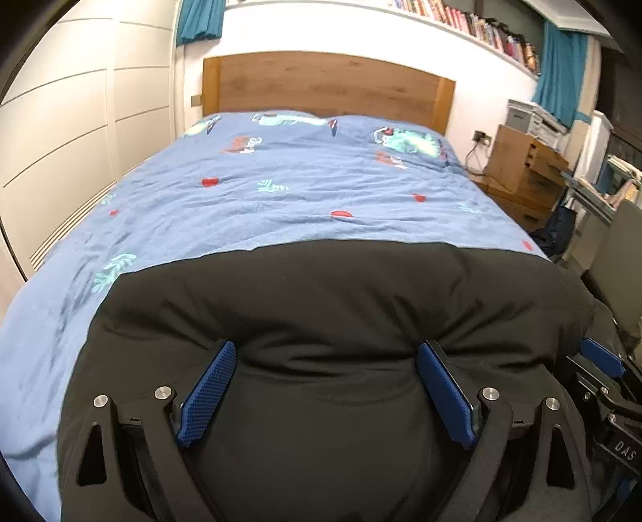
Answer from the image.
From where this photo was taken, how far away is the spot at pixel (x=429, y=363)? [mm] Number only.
99
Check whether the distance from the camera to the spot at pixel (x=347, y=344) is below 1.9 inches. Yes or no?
No.
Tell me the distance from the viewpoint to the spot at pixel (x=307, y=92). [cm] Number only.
115.6
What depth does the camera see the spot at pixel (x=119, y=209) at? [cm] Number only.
42.3
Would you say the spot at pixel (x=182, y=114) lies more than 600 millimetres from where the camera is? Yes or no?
Yes.
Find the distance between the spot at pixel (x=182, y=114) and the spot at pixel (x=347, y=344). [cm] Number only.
187.7
